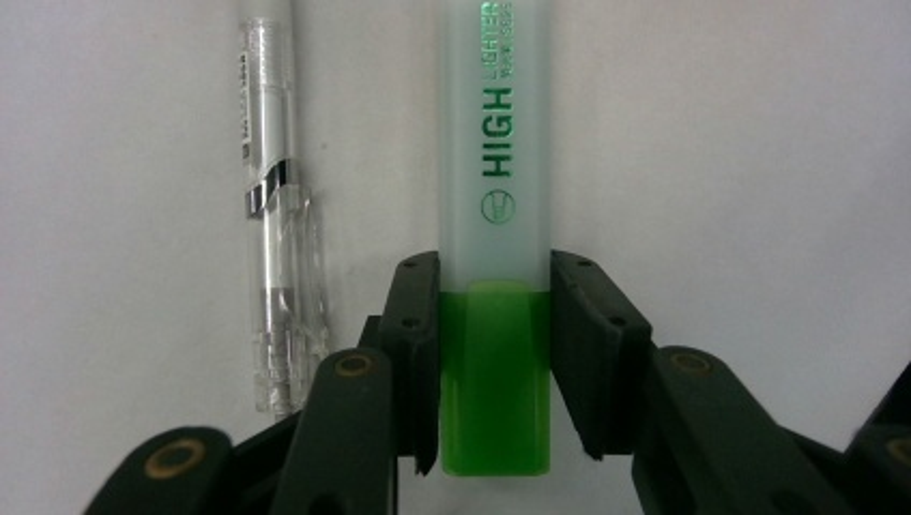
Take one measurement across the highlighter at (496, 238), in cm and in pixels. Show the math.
Actual size ≈ 2.0 cm
Edges: (441, 238), (548, 238)
Size in pixels = 548 - 441 = 107 px
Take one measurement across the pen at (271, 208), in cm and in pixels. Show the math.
Actual size ≈ 1.3 cm
Edges: (247, 210), (309, 206)
Size in pixels = √((309 - 247)² + (210 - 206)²) = 62 px
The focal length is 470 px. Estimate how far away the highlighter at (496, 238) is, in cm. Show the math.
Depth = focal length × actual size / size in pixels = 470 × 2.0 / 107 = 8.8 cm
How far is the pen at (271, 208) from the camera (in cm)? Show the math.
Depth = focal length × actual size / size in pixels = 470 × 1.3 / 62 = 9.9 cm
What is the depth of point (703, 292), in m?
0.11
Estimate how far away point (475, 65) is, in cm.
8.4
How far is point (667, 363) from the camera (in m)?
0.07
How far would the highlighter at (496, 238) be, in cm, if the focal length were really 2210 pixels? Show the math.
Depth = focal length × actual size / size in pixels = 2210 × 2.0 / 107 = 41.3 cm
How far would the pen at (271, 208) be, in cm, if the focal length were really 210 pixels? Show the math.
Depth = focal length × actual size / size in pixels = 210 × 1.3 / 62 = 4.4 cm
